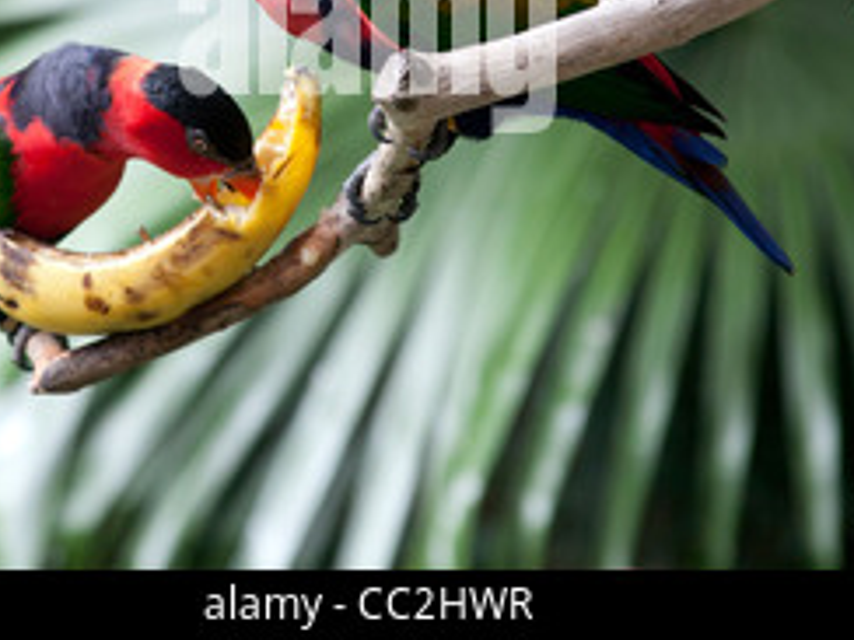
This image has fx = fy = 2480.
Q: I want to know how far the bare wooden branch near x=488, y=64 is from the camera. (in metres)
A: The camera is 0.940 m from the bare wooden branch near x=488, y=64.
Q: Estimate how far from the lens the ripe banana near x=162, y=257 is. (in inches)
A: That's 38.3 in.
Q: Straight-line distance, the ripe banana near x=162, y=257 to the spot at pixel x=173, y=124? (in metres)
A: Close to 0.061 m.
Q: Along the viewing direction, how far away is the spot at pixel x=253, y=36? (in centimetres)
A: It's 116.5 cm away.
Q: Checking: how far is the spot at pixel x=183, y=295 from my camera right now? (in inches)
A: Somewhere near 38.5 in.
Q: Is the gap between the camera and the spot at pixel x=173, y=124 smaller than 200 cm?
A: yes
